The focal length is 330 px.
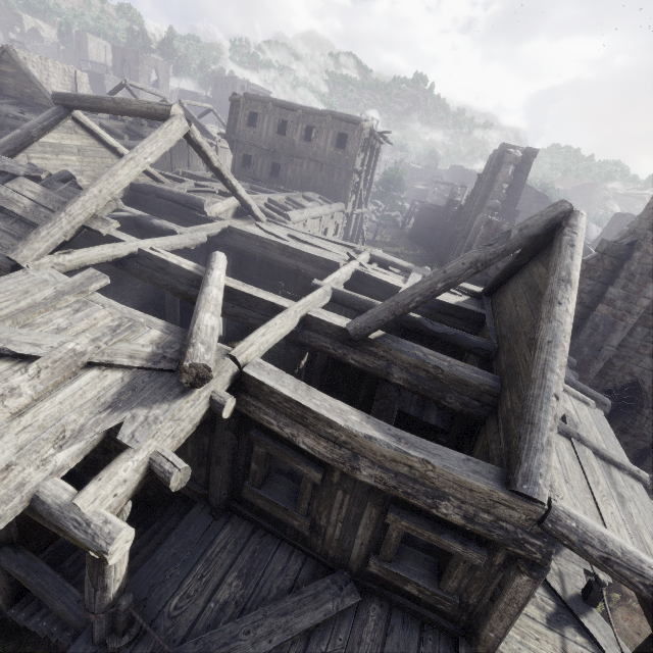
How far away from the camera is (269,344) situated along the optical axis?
5.81 m

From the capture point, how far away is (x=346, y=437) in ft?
15.0

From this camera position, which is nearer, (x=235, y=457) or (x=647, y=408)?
(x=235, y=457)

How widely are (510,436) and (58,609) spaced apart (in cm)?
688

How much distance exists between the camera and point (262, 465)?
17.9ft

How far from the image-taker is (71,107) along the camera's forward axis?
32.3ft

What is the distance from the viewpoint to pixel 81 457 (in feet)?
12.2

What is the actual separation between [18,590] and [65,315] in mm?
4777

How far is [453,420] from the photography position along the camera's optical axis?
9422 mm

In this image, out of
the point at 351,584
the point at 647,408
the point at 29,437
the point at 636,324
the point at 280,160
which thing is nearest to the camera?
the point at 29,437

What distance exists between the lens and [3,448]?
3.49m

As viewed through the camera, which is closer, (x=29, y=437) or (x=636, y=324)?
(x=29, y=437)

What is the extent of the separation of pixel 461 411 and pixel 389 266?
6.72 m

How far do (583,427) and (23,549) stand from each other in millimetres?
9635

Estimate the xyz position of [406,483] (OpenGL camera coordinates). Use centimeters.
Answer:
(108, -212, -441)

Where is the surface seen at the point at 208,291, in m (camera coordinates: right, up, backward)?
(-2.18, 0.65, -6.05)

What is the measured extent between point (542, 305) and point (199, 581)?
23.0 feet

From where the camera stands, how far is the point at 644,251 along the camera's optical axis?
35.8 ft

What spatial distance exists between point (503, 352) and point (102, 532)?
7119 mm

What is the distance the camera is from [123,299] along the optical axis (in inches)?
575

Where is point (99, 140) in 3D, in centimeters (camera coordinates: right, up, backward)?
(-774, 634, -1112)

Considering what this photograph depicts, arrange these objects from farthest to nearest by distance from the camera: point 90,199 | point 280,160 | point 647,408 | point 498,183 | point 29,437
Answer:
point 280,160 > point 498,183 > point 647,408 > point 90,199 > point 29,437

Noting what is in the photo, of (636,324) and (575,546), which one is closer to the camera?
(575,546)
